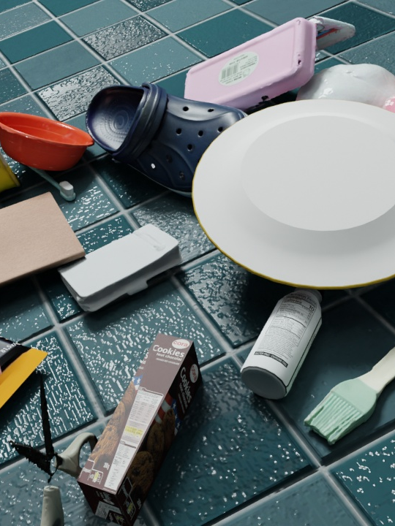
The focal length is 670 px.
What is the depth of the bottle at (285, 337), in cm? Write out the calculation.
Edges: (309, 289), (257, 395)
Actual span ≈ 9.8 cm
Span in pixels = √((309 − 257)² + (395 − 289)²) = 118 px
Depth = focal length × actual span / span in pixels = 670 × 9.8 / 118 = 55.6 cm
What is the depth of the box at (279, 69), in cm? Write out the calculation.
Edges: (193, 100), (353, 26)
Actual span ≈ 21.5 cm
Span in pixels = √((353 − 193)² + (100 − 26)²) = 176 px
Depth = focal length × actual span / span in pixels = 670 × 21.5 / 176 = 81.8 cm
